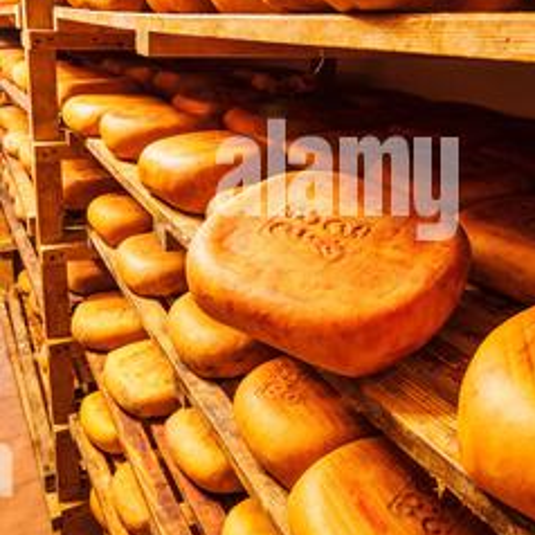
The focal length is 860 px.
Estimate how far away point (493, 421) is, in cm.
79.5
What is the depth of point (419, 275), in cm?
99.7
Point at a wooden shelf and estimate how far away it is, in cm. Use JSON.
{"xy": [261, 479], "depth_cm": 120.9}
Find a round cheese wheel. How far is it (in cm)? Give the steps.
Position in the image: (324, 270)
Edge pixels: (192, 243), (457, 302)
Size in pixels = √((457 - 192)² + (302 - 243)²) = 271 px
Physical size ≈ 33.0 cm
Distance from the camera = focal length × physical size / size in pixels = 860 × 33.0 / 271 = 104.7 cm
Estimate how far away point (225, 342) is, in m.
1.42
